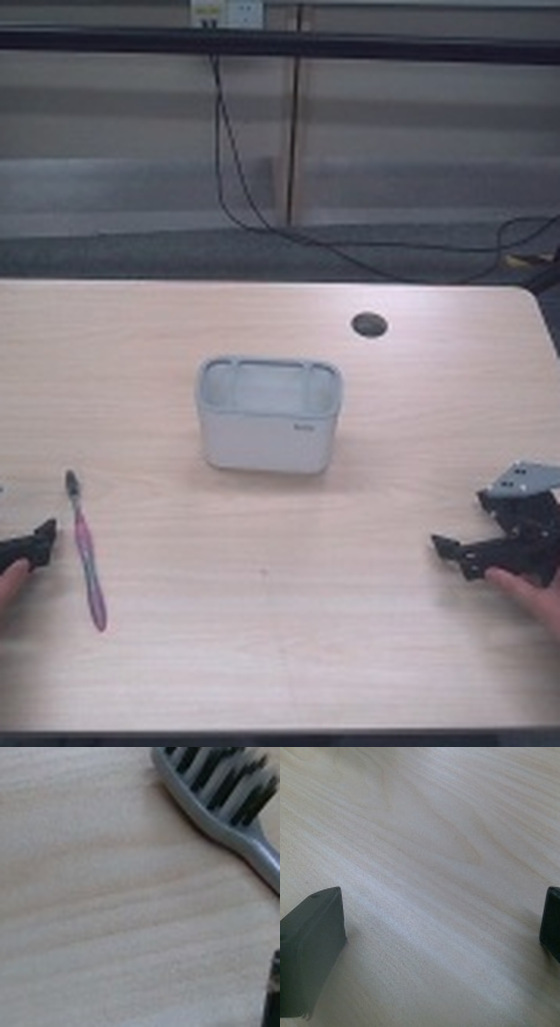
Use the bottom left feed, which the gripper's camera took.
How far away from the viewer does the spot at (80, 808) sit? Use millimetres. It's about 140 mm away.
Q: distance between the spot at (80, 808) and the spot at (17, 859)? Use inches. Close to 0.8 in.
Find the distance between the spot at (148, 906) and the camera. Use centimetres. I'd say 12.8 cm.
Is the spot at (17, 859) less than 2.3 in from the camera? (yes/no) no
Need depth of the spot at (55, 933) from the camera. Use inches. The spot at (55, 933) sits about 4.7 in away.
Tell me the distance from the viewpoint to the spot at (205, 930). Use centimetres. I'd say 12.8 cm.
